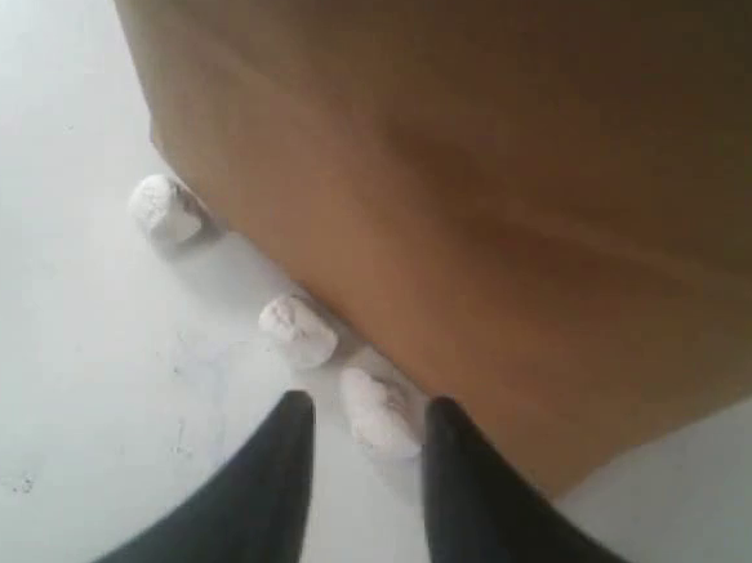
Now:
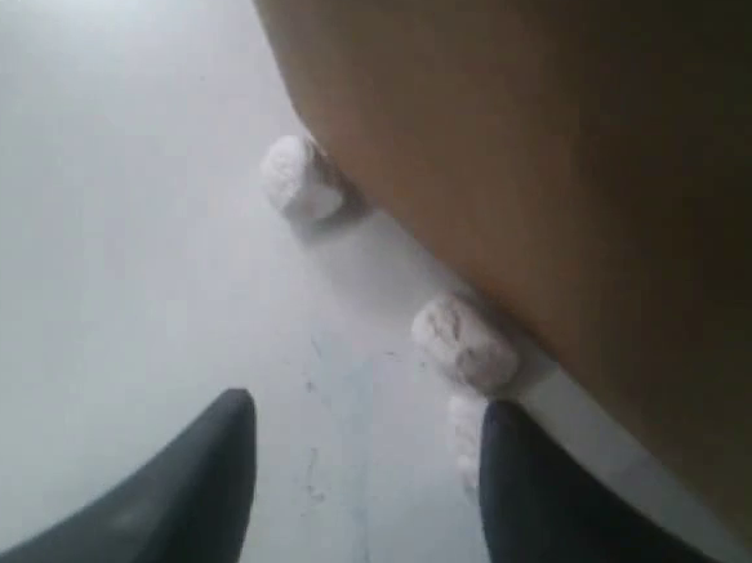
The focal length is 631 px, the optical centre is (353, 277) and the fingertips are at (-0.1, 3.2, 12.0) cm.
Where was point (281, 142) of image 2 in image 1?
[148, 179]
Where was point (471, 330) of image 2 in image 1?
[303, 317]
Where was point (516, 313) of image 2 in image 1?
[334, 302]
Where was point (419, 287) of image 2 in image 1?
[264, 290]
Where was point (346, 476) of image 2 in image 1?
[208, 438]
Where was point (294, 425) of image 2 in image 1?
[164, 403]
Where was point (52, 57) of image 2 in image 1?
out of view
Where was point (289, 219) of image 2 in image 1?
[155, 239]
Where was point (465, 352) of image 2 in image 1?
[299, 332]
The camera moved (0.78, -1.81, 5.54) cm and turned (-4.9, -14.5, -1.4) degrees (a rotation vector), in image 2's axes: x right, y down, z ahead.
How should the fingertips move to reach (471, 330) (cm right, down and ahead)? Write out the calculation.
Same point in image 1: (303, 317)
Lens distortion: small
With the camera's turn undone = (303, 317) rotated by (4.9, 14.5, 1.4) degrees = (464, 264)
Parallax in y = 264 - 330 = -66 px
Pixels from centre = 264 - 277 = -13 px
Depth = (focal length * move down - pixels from centre * move ahead) / parallax = (631 * (-1.81) - (-13) * 5.54) / (-66) = (-1142.11 - (-72.02)) / (-66) = -1070.09 / (-66) = 16.2 cm
Right of the camera = (x - centre x) * depth / focal length = (471 - 353) * 16.2 / 631 = 3.0 cm
Down from the camera = (y - centre y) * depth / focal length = (330 - 277) * 16.2 / 631 = 1.4 cm
Offset = (right, down, depth) - fingertips = (3.0, 1.4, 16.2) - (-0.1, 3.2, 12.0) = (3.1, -1.8, 4.2) cm
If I closed now, would that point be between the fingertips? no
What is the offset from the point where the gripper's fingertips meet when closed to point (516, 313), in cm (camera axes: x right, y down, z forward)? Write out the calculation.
Same point in image 1: (334, 302)
Lens distortion: small
With the camera's turn undone = (334, 302) rotated by (4.9, 14.5, 1.4) degrees = (496, 249)
Parallax in y = 249 - 313 = -64 px
Pixels from centre = 249 - 277 = -28 px
Depth = (focal length * move down - pixels from centre * move ahead) / parallax = (631 * (-1.81) - (-28) * 5.54) / (-64) = (-1142.11 - (-155.12)) / (-64) = -986.99 / (-64) = 15.4 cm
Right of the camera = (x - centre x) * depth / focal length = (516 - 353) * 15.4 / 631 = 4.0 cm
Down from the camera = (y - centre y) * depth / focal length = (313 - 277) * 15.4 / 631 = 0.9 cm
Offset = (right, down, depth) - fingertips = (4.0, 0.9, 15.4) - (-0.1, 3.2, 12.0) = (4.1, -2.3, 3.4) cm
If I closed now, would that point be between the fingertips? no
